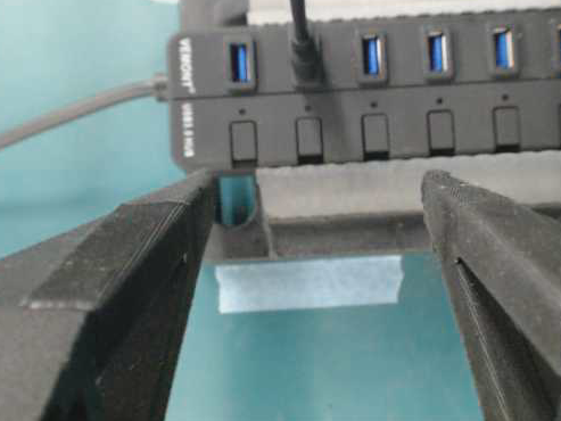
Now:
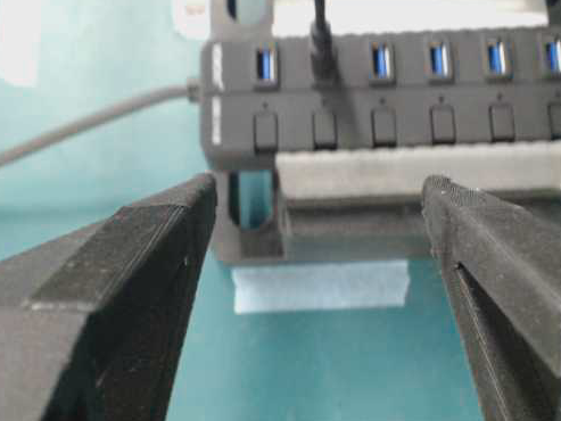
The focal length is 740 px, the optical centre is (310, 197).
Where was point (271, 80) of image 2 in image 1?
[248, 81]
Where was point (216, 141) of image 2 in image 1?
[189, 154]
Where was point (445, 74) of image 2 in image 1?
[445, 71]
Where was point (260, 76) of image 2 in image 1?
[235, 77]
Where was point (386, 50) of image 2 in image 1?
[377, 42]
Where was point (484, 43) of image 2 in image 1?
[489, 32]
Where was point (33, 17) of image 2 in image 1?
out of view
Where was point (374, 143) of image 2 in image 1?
[365, 155]
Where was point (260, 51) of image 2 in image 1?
[234, 47]
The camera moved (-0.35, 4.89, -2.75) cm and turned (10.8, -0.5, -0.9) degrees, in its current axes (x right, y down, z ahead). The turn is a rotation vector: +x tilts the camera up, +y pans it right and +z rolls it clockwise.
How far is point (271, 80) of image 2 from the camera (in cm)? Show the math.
Match in image 1: (248, 81)
Lens distortion: small
Corrected for the turn = (248, 81) rotated by (-10.8, 0.5, 0.9) degrees = (256, 221)
Shift in y = 221 − 80 = 141 px
Pixels from centre = 221 − 197 = 24 px
Depth = (focal length × move down − pixels from centre × move ahead) / shift = (740 × 4.89 − 24 × (-2.75)) / 141 = (3618.6 − (-66)) / 141 = 3684.6 / 141 = 26.1 cm
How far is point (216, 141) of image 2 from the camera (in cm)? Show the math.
Match in image 1: (189, 154)
Lens distortion: small
Corrected for the turn = (189, 154) rotated by (-10.8, 0.5, 0.9) degrees = (194, 292)
Shift in y = 292 − 141 = 151 px
Pixels from centre = 292 − 197 = 95 px
Depth = (focal length × move down − pixels from centre × move ahead) / shift = (740 × 4.89 − 95 × (-2.75)) / 151 = (3618.6 − (-261.25)) / 151 = 3879.85 / 151 = 25.7 cm
